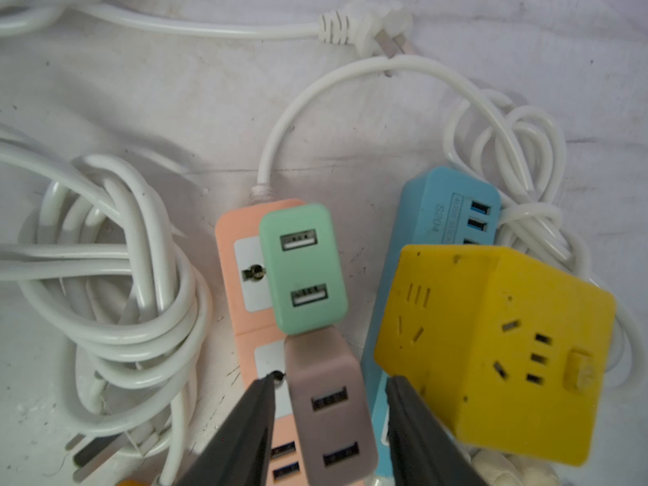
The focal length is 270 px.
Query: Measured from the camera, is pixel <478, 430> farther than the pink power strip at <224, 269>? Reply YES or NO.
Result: NO
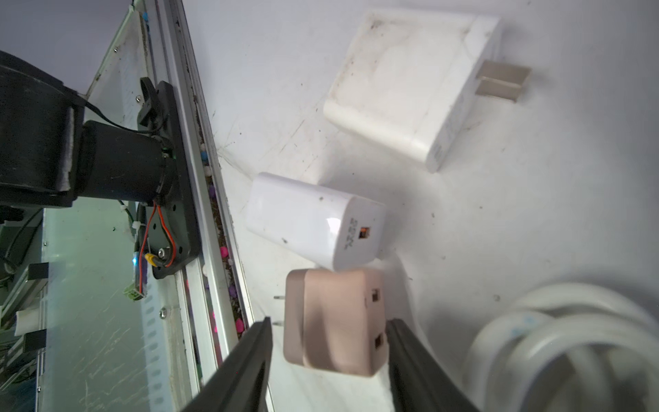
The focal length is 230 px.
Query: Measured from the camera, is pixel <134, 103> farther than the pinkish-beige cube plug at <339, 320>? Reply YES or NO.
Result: YES
